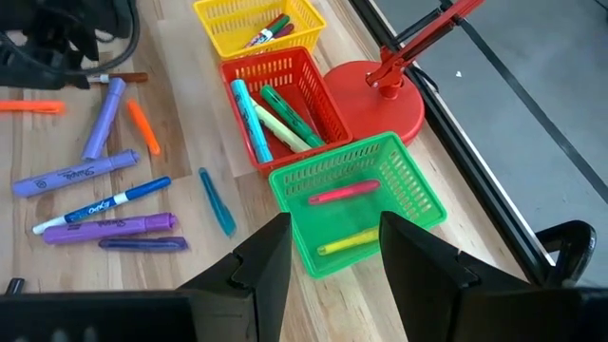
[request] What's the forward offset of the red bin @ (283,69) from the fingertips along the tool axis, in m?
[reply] 0.332
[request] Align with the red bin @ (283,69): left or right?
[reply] left
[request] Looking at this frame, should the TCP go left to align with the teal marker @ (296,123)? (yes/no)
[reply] Yes
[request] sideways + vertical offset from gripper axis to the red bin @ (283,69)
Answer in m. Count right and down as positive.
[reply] [-0.047, -0.038]
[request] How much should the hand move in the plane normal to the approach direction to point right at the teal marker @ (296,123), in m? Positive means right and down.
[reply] [-0.028, 0.025]
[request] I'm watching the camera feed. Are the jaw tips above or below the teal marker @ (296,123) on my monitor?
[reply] Below
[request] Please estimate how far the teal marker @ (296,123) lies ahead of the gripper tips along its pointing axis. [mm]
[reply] 285
